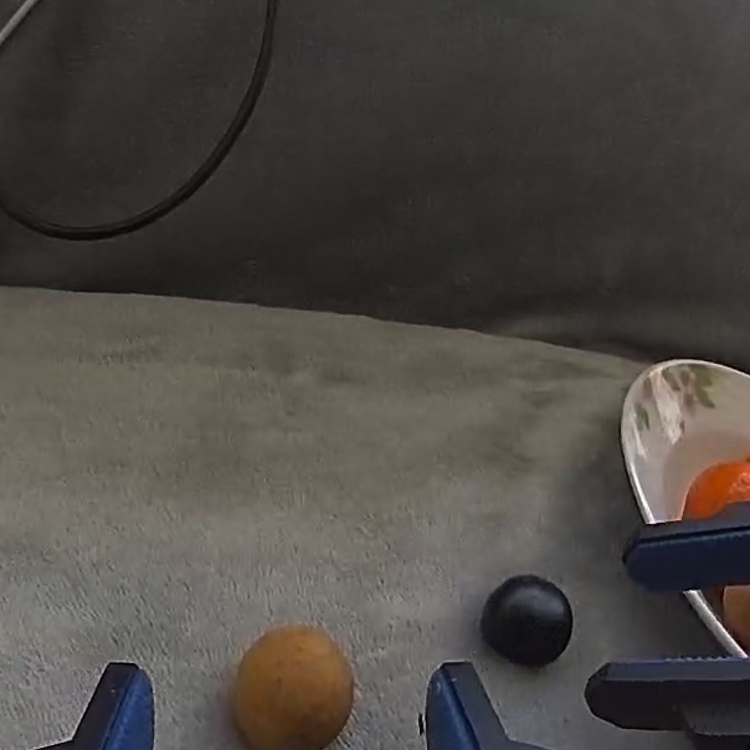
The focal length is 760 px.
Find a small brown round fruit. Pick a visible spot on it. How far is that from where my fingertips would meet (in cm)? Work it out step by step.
Where the fingertips would meet: pixel (288, 683), depth ~ 13.1 cm
Small brown round fruit: pixel (292, 693), depth ~ 14.7 cm
Ahead = object depth - fingertip depth = 14.7 - 13.1 = 1.6 cm
Right of the fingertips ~ 0.1 cm
Down from the fingertips ~ 0.6 cm
Straight-line distance = sqrt(ahead**2 + right**2 + down**2) = sqrt(1.6**2 + 0.1**2 + 0.6**2) = 1.7 cm
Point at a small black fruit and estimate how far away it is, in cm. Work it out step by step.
Location: (529, 618)
Edges: (508, 660), (548, 579)
Size in pixels = sqrt((548 - 508)**2 + (660 - 579)**2) = 90 px
Actual size ~ 2.3 cm
Depth = focal length * actual size / size in pixels = 760 * 2.3 / 90 = 19.4 cm
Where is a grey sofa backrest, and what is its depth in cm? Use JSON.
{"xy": [427, 31], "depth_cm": 21.9}
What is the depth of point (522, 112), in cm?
24.9
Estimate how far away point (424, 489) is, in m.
0.220
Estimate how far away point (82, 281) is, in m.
0.262
